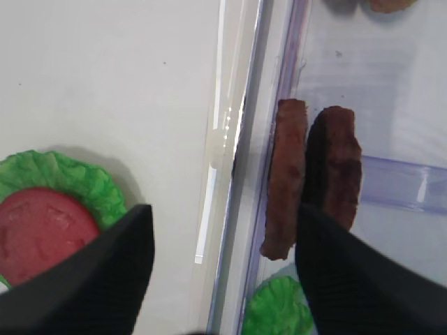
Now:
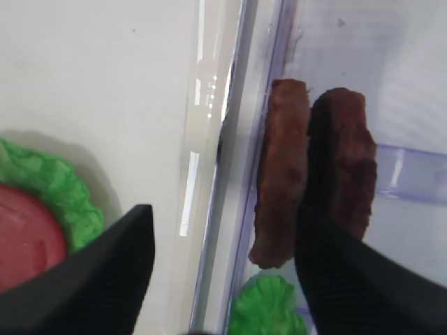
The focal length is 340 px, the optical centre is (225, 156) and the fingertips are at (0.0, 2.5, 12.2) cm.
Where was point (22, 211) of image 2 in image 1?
[67, 213]
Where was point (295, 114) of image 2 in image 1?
[295, 125]
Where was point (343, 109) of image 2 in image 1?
[335, 121]
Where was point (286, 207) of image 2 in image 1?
[288, 199]
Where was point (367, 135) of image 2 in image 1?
[353, 141]
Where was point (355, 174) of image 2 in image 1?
[343, 170]
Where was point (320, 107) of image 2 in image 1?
[318, 122]
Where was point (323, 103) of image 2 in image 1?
[320, 119]
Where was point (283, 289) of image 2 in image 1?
[291, 288]
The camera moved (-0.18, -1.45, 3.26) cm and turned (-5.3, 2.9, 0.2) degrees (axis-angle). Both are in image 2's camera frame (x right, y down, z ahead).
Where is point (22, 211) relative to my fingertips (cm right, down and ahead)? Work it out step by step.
Same point in image 1: (67, 213)
Lens distortion: small
Without the rotation = (67, 213) rotated by (5.3, -2.9, -0.2) degrees = (48, 183)
Shift in y = 183 - 211 = -28 px
Pixels from centre = 183 - 156 = 27 px
Depth = (focal length · move down - pixels from centre · move ahead) / shift = (340 · (-1.45) - 27 · 3.26) / (-28) = (-493 - 88.02) / (-28) = -581.02 / (-28) = 20.8 cm
Right of the camera = (x - centre x) · depth / focal length = (22 - 225) · 20.8 / 340 = -12.4 cm
Down from the camera = (y - centre y) · depth / focal length = (211 - 156) · 20.8 / 340 = 3.4 cm
Offset = (right, down, depth) - fingertips = (-12.4, 3.4, 20.8) - (0.0, 2.5, 12.2) = (-12.4, 0.9, 8.6) cm
Between the fingers? no
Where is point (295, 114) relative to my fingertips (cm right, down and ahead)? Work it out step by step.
Same point in image 1: (295, 125)
Lens distortion: small
Without the rotation = (295, 125) rotated by (5.3, -2.9, -0.2) degrees = (278, 93)
Shift in y = 93 - 114 = -21 px
Pixels from centre = 93 - 156 = -63 px
Depth = (focal length · move down - pixels from centre · move ahead) / shift = (340 · (-1.45) - (-63) · 3.26) / (-21) = (-493 - (-205.38)) / (-21) = -287.62 / (-21) = 13.7 cm
Right of the camera = (x - centre x) · depth / focal length = (295 - 225) · 13.7 / 340 = 2.8 cm
Down from the camera = (y - centre y) · depth / focal length = (114 - 156) · 13.7 / 340 = -1.7 cm
Offset = (right, down, depth) - fingertips = (2.8, -1.7, 13.7) - (0.0, 2.5, 12.2) = (2.8, -4.2, 1.5) cm
Between the fingers? no
